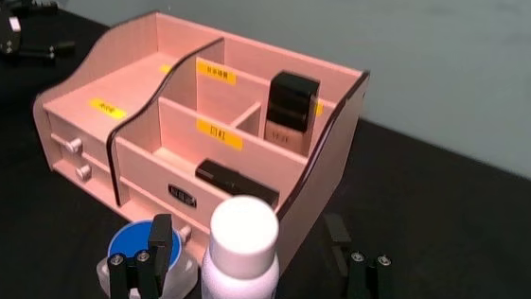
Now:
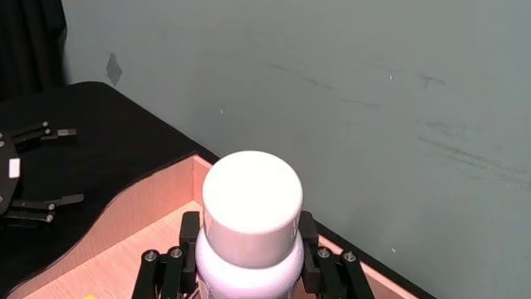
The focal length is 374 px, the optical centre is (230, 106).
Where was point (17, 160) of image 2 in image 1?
[15, 17]
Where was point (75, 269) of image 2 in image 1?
[79, 88]
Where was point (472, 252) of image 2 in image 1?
[358, 68]
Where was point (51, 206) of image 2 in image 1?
[51, 48]
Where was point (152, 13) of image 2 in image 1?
out of view
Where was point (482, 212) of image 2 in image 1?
[361, 36]
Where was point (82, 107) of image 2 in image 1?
[38, 24]
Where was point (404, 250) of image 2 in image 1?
hidden
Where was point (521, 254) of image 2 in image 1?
[384, 59]
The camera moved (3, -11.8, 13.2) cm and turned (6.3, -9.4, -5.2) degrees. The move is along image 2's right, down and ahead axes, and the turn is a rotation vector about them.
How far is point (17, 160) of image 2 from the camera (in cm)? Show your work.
Same point in image 1: (15, 17)
Lens distortion: small
Corrected for the turn = (15, 17) rotated by (-6.3, 9.4, 5.2) degrees = (100, 50)
Shift in y = 50 - 160 = -110 px
Pixels from centre = 50 - 106 = -56 px
Depth = (focal length * move down - pixels from centre * move ahead) / shift = (374 * (-11.8) - (-56) * 13.2) / (-110) = (-4413.2 - (-739.2)) / (-110) = -3674 / (-110) = 33.4 cm
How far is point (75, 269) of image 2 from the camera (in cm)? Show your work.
Same point in image 1: (79, 88)
Lens distortion: small
Corrected for the turn = (79, 88) rotated by (-6.3, 9.4, 5.2) degrees = (147, 119)
Shift in y = 119 - 269 = -150 px
Pixels from centre = 119 - 106 = 13 px
Depth = (focal length * move down - pixels from centre * move ahead) / shift = (374 * (-11.8) - 13 * 13.2) / (-150) = (-4413.2 - 171.6) / (-150) = -4584.8 / (-150) = 30.6 cm
